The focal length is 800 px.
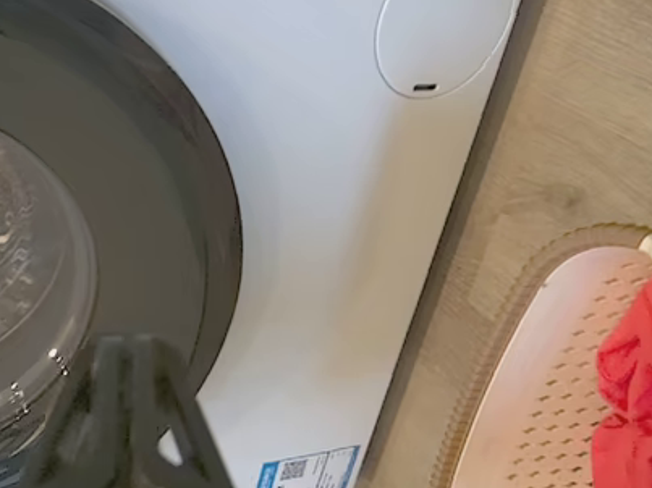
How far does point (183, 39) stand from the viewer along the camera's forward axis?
19.71 inches

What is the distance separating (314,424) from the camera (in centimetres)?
76.9

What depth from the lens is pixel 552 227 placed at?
64.9cm

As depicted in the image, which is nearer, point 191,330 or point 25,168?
point 25,168

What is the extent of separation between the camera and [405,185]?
2.162 feet

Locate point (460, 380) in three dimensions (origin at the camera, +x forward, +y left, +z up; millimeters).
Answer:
(743, -110, -118)

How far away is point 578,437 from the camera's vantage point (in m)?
0.548

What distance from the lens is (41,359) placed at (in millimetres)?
584

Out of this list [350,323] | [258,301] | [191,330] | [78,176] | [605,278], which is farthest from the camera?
[350,323]

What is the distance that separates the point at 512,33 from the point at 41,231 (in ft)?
1.287

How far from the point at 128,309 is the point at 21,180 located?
0.126 m

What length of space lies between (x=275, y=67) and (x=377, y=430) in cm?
45.3

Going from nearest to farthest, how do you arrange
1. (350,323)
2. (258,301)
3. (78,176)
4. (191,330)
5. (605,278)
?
(605,278) < (78,176) < (191,330) < (258,301) < (350,323)

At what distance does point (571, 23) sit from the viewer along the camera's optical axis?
0.622 m

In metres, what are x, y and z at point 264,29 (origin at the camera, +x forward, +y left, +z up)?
(0.527, 0.040, 0.140)

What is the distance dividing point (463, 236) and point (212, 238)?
260 millimetres

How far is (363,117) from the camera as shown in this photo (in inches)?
23.75

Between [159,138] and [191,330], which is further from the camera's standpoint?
[191,330]

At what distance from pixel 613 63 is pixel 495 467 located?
0.280 meters

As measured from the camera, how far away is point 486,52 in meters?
0.630

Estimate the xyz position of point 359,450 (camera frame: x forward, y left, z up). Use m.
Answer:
(0.824, -0.029, -0.203)

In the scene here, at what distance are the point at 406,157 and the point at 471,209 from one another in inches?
4.04
